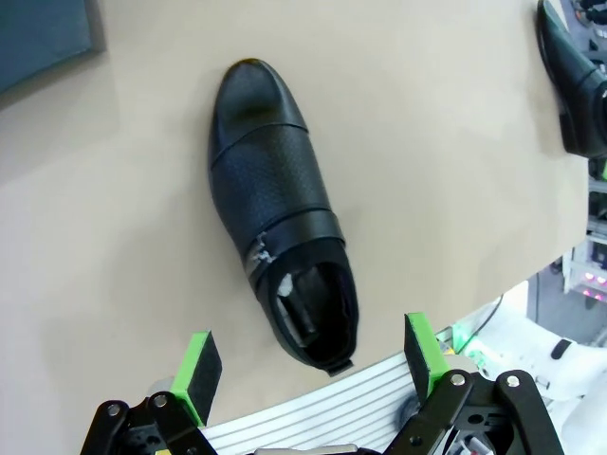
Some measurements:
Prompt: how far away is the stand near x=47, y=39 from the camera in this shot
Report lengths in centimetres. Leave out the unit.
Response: 17.2

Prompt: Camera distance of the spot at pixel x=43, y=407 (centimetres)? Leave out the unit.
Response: 27.8

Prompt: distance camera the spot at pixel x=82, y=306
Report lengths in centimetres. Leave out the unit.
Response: 28.1

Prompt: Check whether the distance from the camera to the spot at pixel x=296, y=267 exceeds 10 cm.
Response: Yes.

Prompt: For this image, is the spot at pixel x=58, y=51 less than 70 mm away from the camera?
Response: No.

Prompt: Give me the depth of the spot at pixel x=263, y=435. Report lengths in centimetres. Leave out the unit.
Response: 54.0

